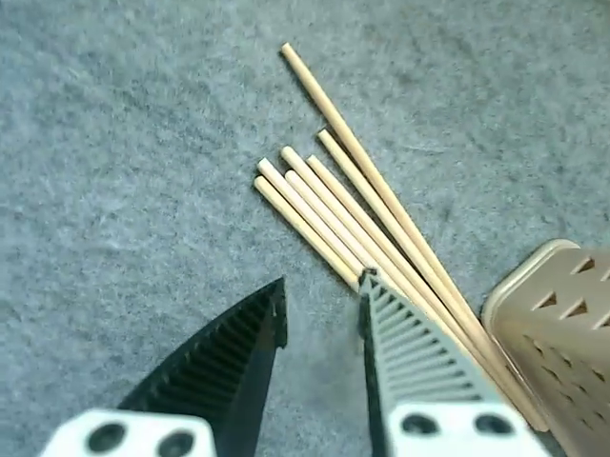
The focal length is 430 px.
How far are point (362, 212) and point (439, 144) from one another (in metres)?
0.055

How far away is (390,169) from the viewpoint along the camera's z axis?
20.8 cm

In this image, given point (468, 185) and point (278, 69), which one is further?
point (468, 185)

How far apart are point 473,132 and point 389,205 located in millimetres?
61

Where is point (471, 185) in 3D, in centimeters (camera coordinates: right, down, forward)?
(8.5, -2.3, 22.0)

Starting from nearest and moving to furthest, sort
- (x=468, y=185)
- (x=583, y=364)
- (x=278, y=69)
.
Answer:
(x=583, y=364), (x=278, y=69), (x=468, y=185)

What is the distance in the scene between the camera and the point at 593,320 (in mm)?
171

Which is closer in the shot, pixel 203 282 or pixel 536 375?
pixel 203 282

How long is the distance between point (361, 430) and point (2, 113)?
20.7 cm

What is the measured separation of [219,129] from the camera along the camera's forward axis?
0.187m

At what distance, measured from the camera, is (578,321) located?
0.575 ft

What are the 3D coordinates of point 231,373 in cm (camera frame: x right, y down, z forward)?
(-1.6, 3.2, 9.5)

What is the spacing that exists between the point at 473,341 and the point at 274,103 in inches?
6.03

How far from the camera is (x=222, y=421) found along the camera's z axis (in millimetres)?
83

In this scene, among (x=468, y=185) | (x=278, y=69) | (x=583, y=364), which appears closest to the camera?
(x=583, y=364)

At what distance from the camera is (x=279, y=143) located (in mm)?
194

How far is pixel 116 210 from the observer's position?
0.582 feet

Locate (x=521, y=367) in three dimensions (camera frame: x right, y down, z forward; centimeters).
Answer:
(11.0, 6.9, 21.8)

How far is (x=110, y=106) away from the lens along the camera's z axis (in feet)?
0.578

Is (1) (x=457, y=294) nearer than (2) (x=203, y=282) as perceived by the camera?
No

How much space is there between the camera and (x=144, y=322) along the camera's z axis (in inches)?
7.13

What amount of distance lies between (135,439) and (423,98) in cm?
19.3

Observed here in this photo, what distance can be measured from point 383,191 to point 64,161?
0.137 m
